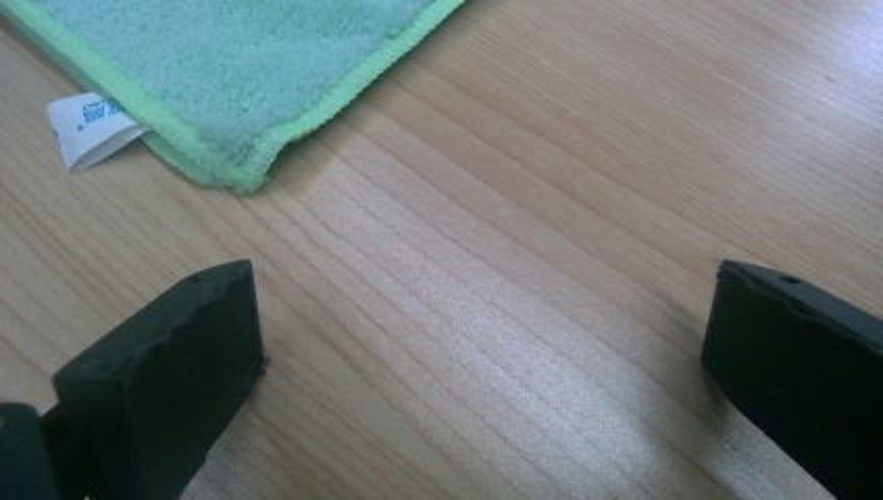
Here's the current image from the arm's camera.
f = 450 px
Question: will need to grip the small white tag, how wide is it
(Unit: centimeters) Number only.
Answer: 1.9

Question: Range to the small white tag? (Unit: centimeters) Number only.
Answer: 11.7

